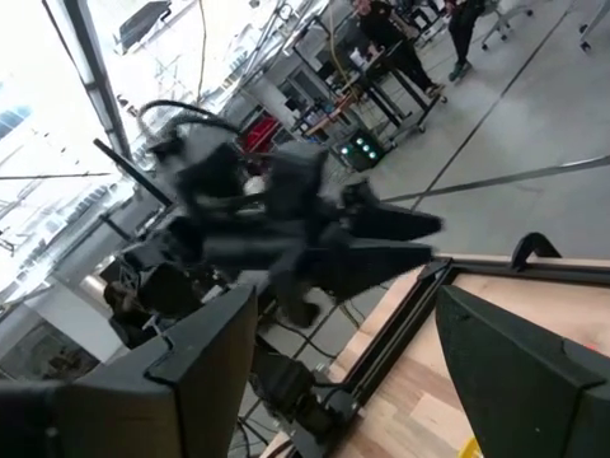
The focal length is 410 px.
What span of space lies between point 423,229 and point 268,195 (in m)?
0.132

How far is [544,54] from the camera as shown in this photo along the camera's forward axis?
3.728 meters

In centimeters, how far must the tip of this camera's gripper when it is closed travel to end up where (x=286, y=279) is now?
16.6

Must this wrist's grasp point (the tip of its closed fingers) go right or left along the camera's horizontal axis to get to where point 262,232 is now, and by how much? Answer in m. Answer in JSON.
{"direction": "left", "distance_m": 0.047}

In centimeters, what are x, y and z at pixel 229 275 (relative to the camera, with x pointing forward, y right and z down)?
(39.3, -7.1, 4.4)

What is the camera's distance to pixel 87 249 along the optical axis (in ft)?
14.475

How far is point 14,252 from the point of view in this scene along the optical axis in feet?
13.261

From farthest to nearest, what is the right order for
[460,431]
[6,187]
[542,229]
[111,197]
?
[111,197] > [6,187] > [542,229] > [460,431]

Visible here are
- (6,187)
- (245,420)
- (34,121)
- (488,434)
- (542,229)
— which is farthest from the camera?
(6,187)

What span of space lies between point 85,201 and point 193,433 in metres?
4.878

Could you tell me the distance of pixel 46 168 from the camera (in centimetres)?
387.2

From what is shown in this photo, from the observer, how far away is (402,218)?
0.349 m

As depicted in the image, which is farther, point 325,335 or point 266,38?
point 266,38

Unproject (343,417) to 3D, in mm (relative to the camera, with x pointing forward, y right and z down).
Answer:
(678, 64, 311)

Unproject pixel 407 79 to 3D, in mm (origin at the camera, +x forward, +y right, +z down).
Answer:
(4731, 1174, -1710)

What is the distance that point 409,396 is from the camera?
2.087 feet

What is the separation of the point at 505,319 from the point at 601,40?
4045 millimetres

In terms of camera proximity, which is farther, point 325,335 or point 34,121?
point 34,121

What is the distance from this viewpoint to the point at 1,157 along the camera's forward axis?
3510 millimetres

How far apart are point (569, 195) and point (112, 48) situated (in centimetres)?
365.0

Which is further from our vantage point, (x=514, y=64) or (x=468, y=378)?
(x=514, y=64)

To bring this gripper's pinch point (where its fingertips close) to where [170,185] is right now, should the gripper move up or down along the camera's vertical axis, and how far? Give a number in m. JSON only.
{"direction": "up", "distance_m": 0.054}

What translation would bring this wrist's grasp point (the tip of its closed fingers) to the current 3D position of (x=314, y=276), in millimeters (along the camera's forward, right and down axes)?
(188, -5, 15)

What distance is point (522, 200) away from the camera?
2382 millimetres

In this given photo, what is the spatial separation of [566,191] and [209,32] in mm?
3837

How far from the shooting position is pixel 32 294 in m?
4.238
